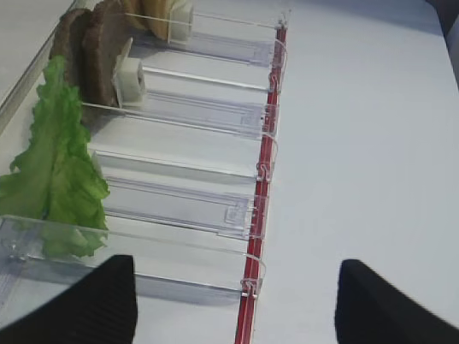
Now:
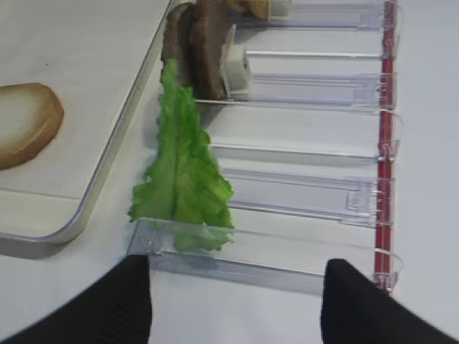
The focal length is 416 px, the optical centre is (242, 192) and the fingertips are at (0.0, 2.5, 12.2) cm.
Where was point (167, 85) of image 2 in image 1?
[49, 77]
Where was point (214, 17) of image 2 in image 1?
[111, 28]
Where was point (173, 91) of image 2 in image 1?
[56, 86]
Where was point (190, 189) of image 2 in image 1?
[64, 189]
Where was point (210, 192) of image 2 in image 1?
[86, 191]
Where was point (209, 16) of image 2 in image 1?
[105, 25]
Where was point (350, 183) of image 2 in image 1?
[229, 199]
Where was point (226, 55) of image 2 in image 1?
[120, 65]
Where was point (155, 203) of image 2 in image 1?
[22, 199]
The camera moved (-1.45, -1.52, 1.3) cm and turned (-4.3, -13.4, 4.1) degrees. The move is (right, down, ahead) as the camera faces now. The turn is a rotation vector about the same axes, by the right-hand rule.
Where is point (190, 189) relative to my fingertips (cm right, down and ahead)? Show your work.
In image 1: (64, 189)
Lens distortion: small
Corrected for the turn = (64, 189) rotated by (4.3, 13.4, -4.1) degrees = (169, 167)
Disparity in y = 167 - 189 = -22 px
Pixels from centre = 167 - 192 = -25 px
Depth = (focal length × move down - pixels from centre × move ahead) / disparity = (416 × (-1.52) - (-25) × 1.3) / (-22) = (-632.32 - (-32.5)) / (-22) = -599.82 / (-22) = 27.3 cm
Right of the camera = (x - centre x) × depth / focal length = (190 - 242) × 27.3 / 416 = -3.4 cm
Down from the camera = (y - centre y) × depth / focal length = (189 - 192) × 27.3 / 416 = -0.2 cm
From the fingertips = (right, down, depth) - fingertips = (-3.4, -0.2, 27.3) - (0.0, 2.5, 12.2) = (-3.4, -2.7, 15.1) cm
Would closing now pinch that exact spot? no
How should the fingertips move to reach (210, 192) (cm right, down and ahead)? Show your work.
In image 1: (86, 191)
Lens distortion: small
Corrected for the turn = (86, 191) rotated by (4.3, 13.4, -4.1) degrees = (189, 168)
Disparity in y = 168 - 192 = -24 px
Pixels from centre = 168 - 192 = -24 px
Depth = (focal length × move down - pixels from centre × move ahead) / disparity = (416 × (-1.52) - (-24) × 1.3) / (-24) = (-632.32 - (-31.2)) / (-24) = -601.12 / (-24) = 25.0 cm
Right of the camera = (x - centre x) × depth / focal length = (210 - 242) × 25.0 / 416 = -1.9 cm
Down from the camera = (y - centre y) × depth / focal length = (192 - 192) × 25.0 / 416 = 0.0 cm
From the fingertips = (right, down, depth) - fingertips = (-1.9, 0.0, 25.0) - (0.0, 2.5, 12.2) = (-1.9, -2.5, 12.8) cm
Would closing now pinch that exact spot? no
